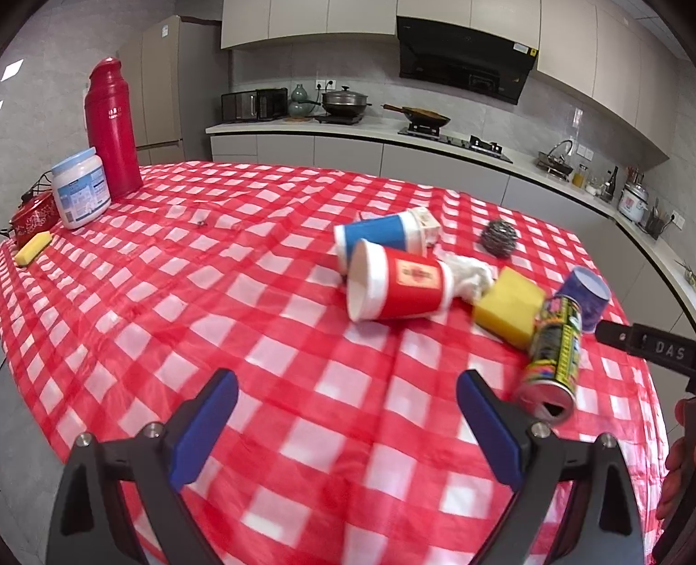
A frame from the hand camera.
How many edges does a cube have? Twelve edges
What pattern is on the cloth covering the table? Red and white checks
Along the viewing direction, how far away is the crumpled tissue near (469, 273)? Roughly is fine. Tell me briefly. About 255 millimeters.
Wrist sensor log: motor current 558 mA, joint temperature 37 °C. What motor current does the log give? The motor current is 558 mA.
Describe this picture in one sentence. A robot's grippers reach over a table in a kitchen, where paper cups, a can, a sponge and other small items lie on a cloth.
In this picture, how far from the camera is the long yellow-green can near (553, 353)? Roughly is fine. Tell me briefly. Approximately 168 millimeters.
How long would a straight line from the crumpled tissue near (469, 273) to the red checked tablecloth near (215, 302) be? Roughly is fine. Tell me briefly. Estimated: 247 millimeters.
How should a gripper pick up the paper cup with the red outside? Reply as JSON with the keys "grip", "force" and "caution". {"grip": "close the jaws around the sides of the cup", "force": "light", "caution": "squeezing too hard could crush the paper"}
